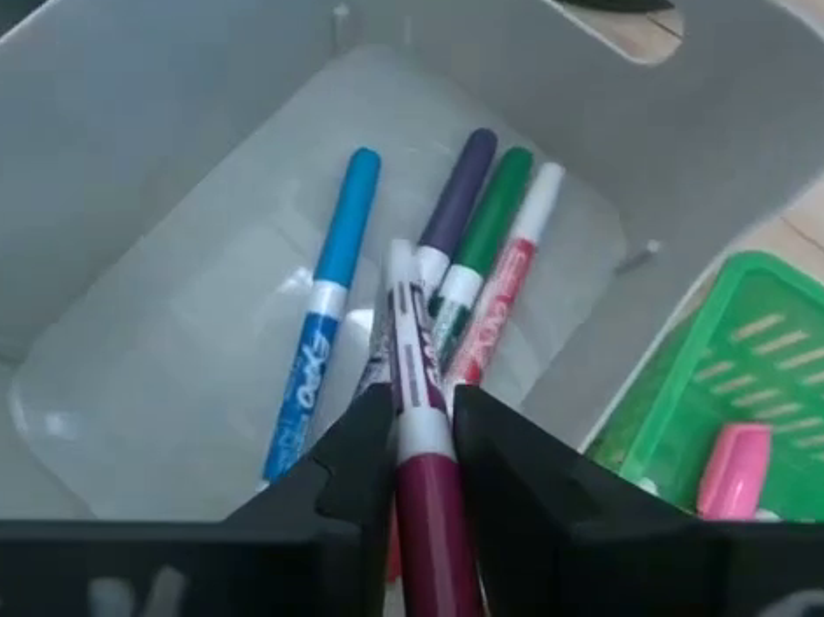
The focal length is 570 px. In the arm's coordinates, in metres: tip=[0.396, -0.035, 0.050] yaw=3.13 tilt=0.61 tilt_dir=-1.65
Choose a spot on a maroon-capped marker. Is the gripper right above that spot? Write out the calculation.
Maroon-capped marker: at (424, 446)
Where the gripper would land: (424, 402)
Gap right in the picture ≈ -0.002 m
Gap up in the picture ≈ -0.009 m
Picture right, in the arm's axes = (cos(yaw), sin(yaw)) = (cos(3.13), sin(3.13)) = (-1.000, 0.012)
Picture up, in the arm's axes = (-sin(yaw), cos(yaw)) = (-0.012, -1.000)
Move = gap right * picture right + gap up * picture up = -0.002 * (-1.000, 0.012) + (-0.009) * (-0.012, -1.000) = (0.002, 0.009) m
Target = tip + move = (0.396, -0.035) + (0.002, 0.009) = (0.398, -0.026) m
Distance to move = sqrt(0.002^2 + 0.009^2) = 0.009 m
Lined up (within 0.02 m)? 0.009 < 0.02, so yes
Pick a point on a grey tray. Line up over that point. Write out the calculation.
Grey tray: at (70, 196)
Where the gripper would land: (424, 402)
Gap right in the picture ≈ -0.085 m
Gap up in the picture ≈ 0.052 m
Picture right, in the arm's axes = (cos(yaw), sin(yaw)) = (cos(3.13), sin(3.13)) = (-1.000, 0.012)
Picture up, in the arm's axes = (-sin(yaw), cos(yaw)) = (-0.012, -1.000)
Move = gap right * picture right + gap up * picture up = -0.085 * (-1.000, 0.012) + 0.052 * (-0.012, -1.000) = (0.084, -0.053) m
Target = tip + move = (0.396, -0.035) + (0.084, -0.053) = (0.480, -0.088) m
Distance to move = sqrt(0.084^2 + (-0.053)^2) = 0.099 m
Lined up before moving (within 0.02 m)? 0.099 >= 0.02, so no
